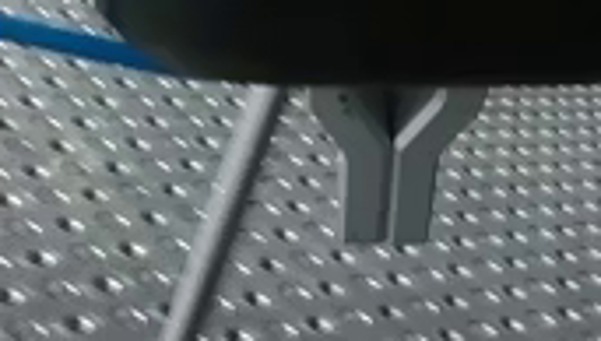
Query: Judging from the image, how far is the thin metal post seen at x=195, y=286 from pixel x=79, y=230?
Result: ~10.1 cm
Query: So which is further, the thin metal post seen at x=195, y=286 or pixel x=54, y=279?
Result: Pixel x=54, y=279 is further away.
Query: Can you estimate how far pixel x=177, y=107 is from pixel x=173, y=286?
Result: My estimate is 11.2 cm.
